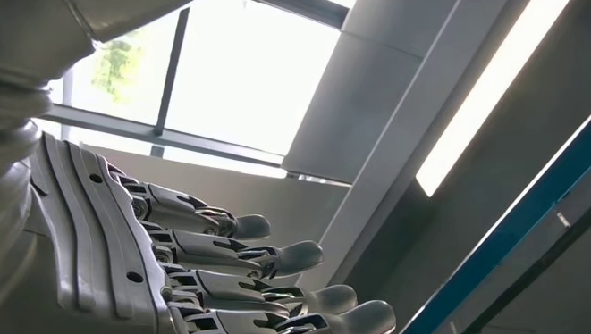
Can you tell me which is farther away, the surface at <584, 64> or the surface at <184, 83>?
The surface at <184, 83>
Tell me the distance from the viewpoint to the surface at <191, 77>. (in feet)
Roughly 6.4 ft
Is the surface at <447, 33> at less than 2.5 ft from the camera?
No
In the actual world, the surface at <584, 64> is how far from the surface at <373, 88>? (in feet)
Roughly 2.8 ft
